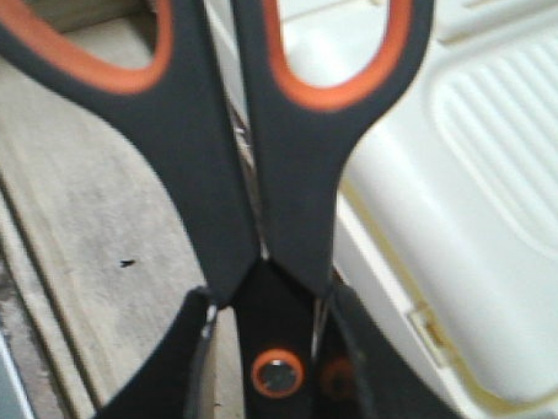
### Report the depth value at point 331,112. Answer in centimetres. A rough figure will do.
10 cm

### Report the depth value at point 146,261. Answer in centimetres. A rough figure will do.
33 cm

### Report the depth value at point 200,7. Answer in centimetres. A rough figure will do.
9 cm

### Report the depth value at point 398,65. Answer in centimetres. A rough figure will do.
10 cm

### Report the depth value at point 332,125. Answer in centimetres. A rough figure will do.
10 cm

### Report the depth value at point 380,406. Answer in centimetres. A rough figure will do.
8 cm

